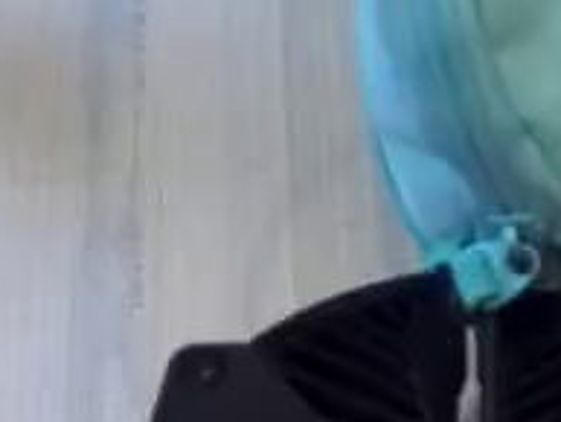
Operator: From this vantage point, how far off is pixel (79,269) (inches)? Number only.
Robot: 12.0
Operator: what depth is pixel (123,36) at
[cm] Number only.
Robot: 32.8
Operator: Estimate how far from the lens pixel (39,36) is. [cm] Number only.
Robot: 34.5
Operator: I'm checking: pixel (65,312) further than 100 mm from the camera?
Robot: Yes.
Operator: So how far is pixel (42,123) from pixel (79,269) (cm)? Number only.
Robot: 5.2
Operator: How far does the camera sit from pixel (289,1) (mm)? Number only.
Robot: 300
